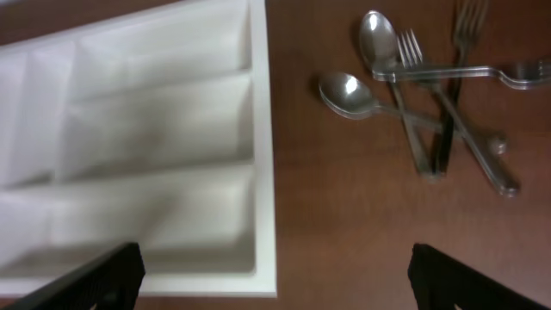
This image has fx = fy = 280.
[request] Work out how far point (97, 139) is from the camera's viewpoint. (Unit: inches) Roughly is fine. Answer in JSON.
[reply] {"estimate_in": 15}
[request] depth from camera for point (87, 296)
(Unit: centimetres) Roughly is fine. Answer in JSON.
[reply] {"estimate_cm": 7}
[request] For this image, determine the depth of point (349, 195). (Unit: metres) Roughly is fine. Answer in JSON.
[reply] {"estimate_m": 0.29}
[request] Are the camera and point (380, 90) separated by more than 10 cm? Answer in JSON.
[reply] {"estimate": true}
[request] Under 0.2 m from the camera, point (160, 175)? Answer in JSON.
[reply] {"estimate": false}
